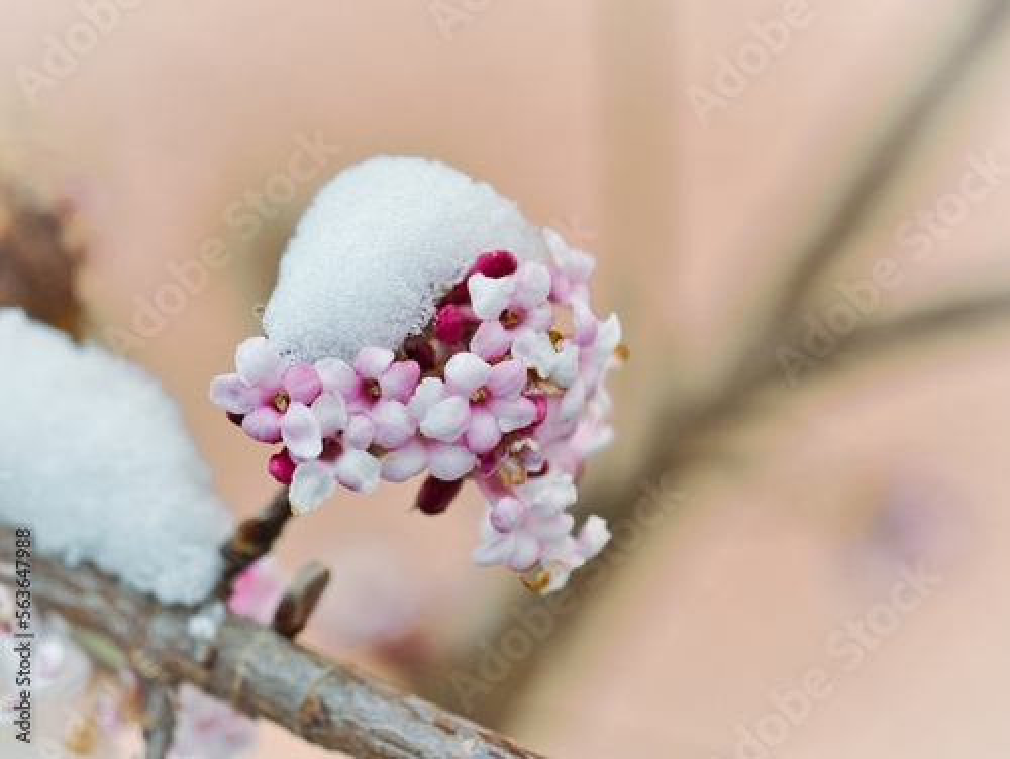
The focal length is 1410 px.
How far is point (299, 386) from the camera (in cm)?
11.8
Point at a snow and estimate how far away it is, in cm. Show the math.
Location: (386, 255)
Opposite edges: (263, 326), (493, 190)
Size in the image = sqrt((493 - 263)**2 + (326 - 190)**2) = 267 px
Physical size ~ 2.4 cm
Distance from the camera = focal length * physical size / size in the image = 1410 * 2.4 / 267 = 12.7 cm
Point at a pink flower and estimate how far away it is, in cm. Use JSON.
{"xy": [475, 402], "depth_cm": 12.2}
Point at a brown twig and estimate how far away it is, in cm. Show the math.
Location: (253, 539)
Opposite edges: (217, 594), (285, 489)
Size in the image = sqrt((285 - 217)**2 + (594 - 489)**2) = 125 px
Physical size ~ 1.2 cm
Distance from the camera = focal length * physical size / size in the image = 1410 * 1.2 / 125 = 13.5 cm
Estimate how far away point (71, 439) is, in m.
0.15
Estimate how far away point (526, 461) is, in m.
0.13
